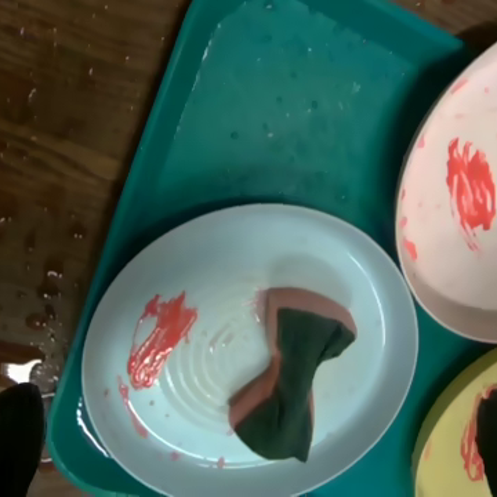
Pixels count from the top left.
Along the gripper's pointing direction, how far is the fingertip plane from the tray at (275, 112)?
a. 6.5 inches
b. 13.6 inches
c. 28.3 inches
a
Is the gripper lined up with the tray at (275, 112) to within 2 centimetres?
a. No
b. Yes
a
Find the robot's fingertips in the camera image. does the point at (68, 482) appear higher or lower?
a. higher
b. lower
b
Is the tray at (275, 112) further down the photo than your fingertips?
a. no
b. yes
a
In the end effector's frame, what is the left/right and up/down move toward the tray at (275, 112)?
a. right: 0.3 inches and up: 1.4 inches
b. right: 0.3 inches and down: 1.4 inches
a
